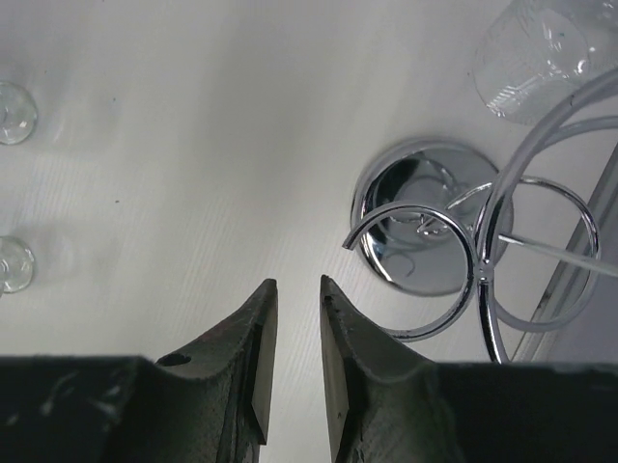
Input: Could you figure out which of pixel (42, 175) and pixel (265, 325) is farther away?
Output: pixel (42, 175)
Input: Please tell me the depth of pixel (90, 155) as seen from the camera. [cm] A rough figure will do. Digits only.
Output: 35
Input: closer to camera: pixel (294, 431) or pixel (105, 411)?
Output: pixel (105, 411)
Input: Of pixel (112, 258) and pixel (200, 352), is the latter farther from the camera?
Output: Nope.
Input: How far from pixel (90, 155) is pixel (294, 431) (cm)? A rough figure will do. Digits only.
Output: 34
